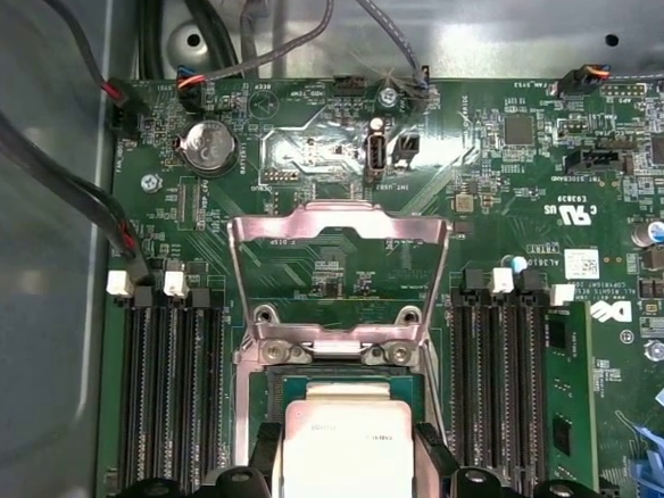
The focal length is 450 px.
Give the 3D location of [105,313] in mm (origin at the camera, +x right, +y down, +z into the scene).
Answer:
(-88, 25, 172)

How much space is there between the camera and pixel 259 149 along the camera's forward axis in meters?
0.178

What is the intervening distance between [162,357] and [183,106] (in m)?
0.097

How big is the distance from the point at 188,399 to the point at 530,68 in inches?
7.73

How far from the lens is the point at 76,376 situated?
159 millimetres

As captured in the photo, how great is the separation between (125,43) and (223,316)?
12.5 cm

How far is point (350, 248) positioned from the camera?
0.571 feet

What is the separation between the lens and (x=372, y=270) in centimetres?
17.3

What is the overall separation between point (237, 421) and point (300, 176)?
0.096 meters

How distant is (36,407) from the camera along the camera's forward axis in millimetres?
137

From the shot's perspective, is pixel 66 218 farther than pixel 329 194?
No

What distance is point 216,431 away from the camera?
0.166 meters

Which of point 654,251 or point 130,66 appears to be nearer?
point 654,251

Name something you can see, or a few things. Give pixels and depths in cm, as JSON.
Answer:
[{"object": "cpu cover", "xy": [301, 223], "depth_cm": 12.3}]

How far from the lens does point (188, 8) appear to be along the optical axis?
0.654ft

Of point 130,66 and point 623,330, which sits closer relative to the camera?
point 623,330

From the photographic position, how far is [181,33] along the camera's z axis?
0.198 m

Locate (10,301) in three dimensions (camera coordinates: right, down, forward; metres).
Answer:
(-0.092, 0.015, 0.125)
